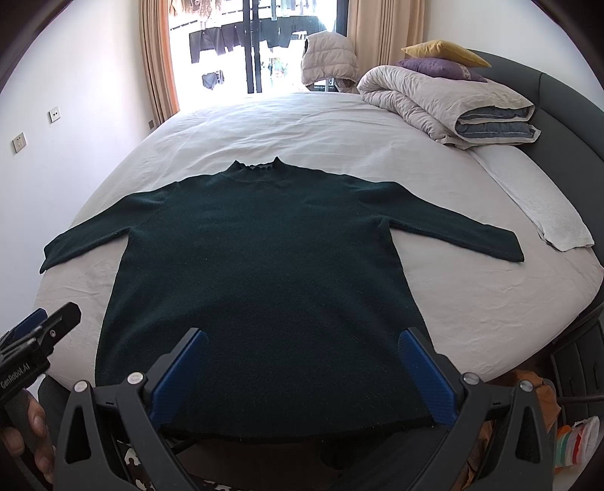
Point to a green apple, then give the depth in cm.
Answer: No green apple in this image.
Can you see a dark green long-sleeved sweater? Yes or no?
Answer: Yes.
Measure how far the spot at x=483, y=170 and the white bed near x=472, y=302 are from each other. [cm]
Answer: 66.9 cm.
